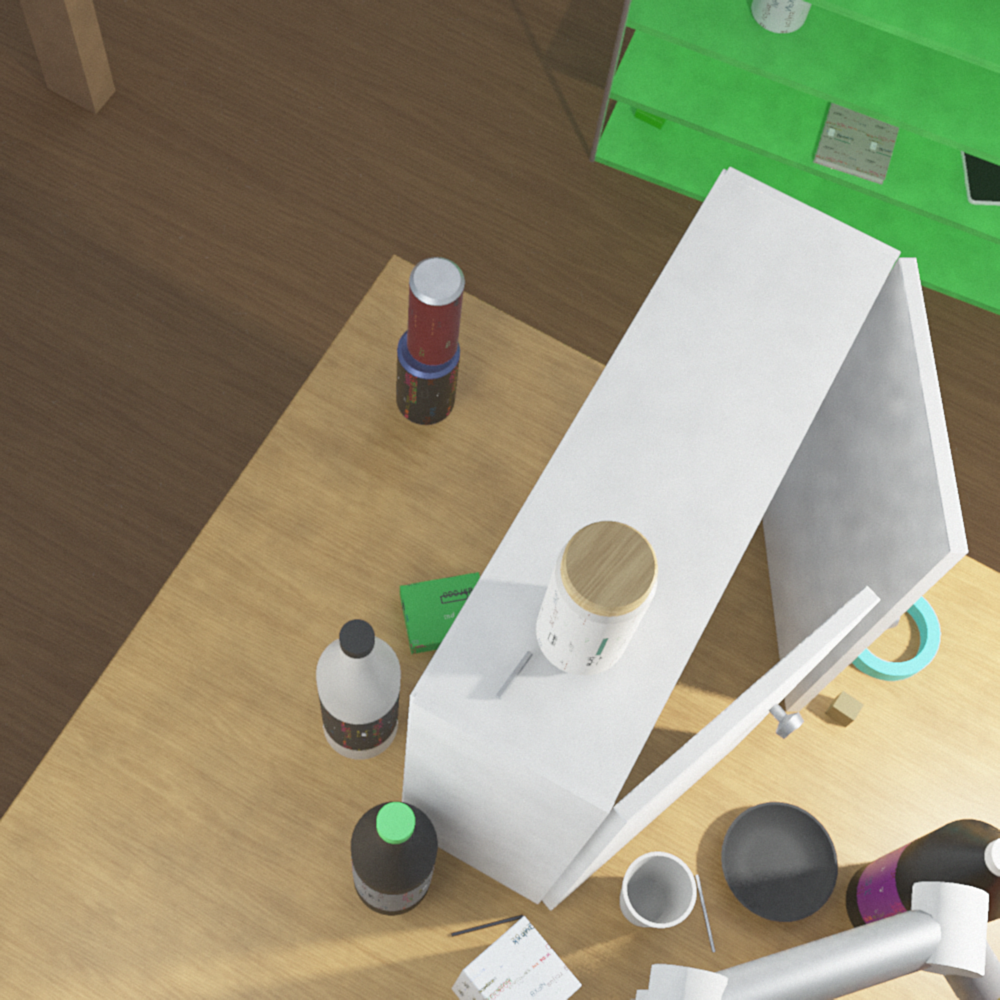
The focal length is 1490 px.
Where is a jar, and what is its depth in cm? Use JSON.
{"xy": [596, 597], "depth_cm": 92.2}
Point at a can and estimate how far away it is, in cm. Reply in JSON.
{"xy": [425, 387], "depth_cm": 156.2}
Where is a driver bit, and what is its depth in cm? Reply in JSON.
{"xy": [487, 925], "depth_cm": 145.0}
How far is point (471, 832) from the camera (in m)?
1.327
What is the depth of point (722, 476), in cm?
112.1
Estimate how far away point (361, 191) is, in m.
2.604
